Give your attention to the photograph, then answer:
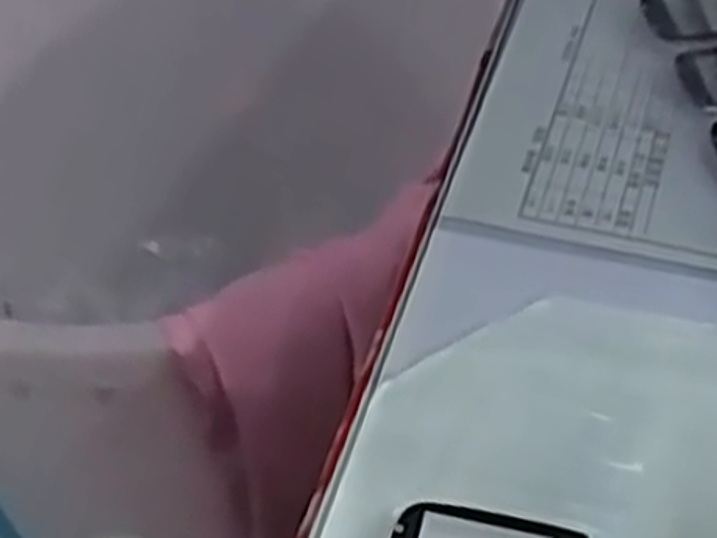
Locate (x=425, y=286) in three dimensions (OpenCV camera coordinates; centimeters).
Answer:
(2.2, 0.6, 38.4)

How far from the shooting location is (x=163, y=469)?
0.68 meters

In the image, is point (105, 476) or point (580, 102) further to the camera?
point (105, 476)

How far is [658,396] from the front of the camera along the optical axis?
1.152ft

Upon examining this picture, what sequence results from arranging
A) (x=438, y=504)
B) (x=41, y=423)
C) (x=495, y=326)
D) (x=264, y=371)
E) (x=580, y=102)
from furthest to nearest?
(x=41, y=423) > (x=264, y=371) > (x=580, y=102) > (x=495, y=326) > (x=438, y=504)

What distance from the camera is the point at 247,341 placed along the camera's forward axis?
61.6 centimetres

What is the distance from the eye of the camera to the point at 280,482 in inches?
24.77

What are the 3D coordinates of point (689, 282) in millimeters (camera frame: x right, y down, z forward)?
(106, 4, 384)

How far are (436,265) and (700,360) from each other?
8.9cm

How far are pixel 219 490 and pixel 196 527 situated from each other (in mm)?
28

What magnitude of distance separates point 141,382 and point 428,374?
0.32m

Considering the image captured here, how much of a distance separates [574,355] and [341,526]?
0.09 meters

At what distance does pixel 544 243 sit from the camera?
39.9 cm

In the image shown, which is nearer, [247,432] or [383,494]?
[383,494]

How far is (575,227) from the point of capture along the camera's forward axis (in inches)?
15.92

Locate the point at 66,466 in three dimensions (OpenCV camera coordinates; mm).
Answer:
(-168, 113, 675)

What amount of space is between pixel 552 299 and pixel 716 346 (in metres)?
0.05

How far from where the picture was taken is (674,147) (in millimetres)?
428

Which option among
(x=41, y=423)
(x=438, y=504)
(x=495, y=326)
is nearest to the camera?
(x=438, y=504)

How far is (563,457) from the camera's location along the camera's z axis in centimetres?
33.0

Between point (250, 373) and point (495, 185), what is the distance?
23.4 centimetres

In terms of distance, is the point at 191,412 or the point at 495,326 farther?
the point at 191,412

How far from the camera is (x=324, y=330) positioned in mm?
615
